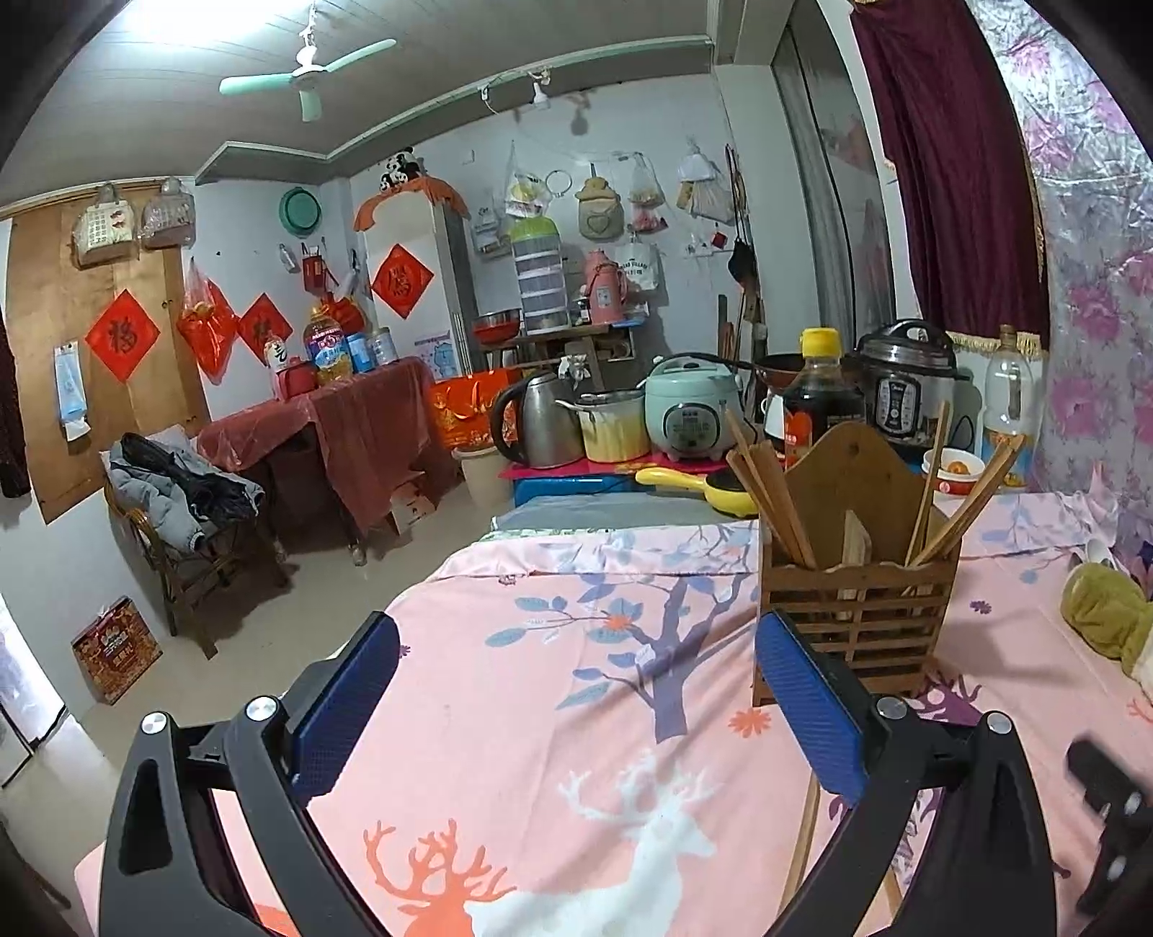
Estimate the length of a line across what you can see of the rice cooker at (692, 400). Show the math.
Physical size ≈ 21.8 cm
Edges: (692, 355), (692, 458)
Size in the image = 458 − 355 = 103 px
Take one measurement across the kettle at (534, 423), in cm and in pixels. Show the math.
Physical size ≈ 21.7 cm
Edges: (526, 377), (542, 467)
Size in the image = √((542 − 526)² + (467 − 377)²) = 91 px
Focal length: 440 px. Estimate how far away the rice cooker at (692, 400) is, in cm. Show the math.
Distance = focal length × physical size ÷ size in the image = 440 × 21.8 ÷ 103 = 93.1 cm
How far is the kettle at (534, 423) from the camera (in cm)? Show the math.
Distance = focal length × physical size ÷ size in the image = 440 × 21.7 ÷ 91 = 104.9 cm
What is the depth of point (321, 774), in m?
0.061
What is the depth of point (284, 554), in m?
1.863
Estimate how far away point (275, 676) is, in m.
1.098
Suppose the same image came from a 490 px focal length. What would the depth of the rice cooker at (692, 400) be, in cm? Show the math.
Distance = focal length × physical size ÷ size in the image = 490 × 21.8 ÷ 103 = 103.7 cm
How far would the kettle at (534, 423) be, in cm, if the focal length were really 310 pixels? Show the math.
Distance = focal length × physical size ÷ size in the image = 310 × 21.7 ÷ 91 = 73.9 cm
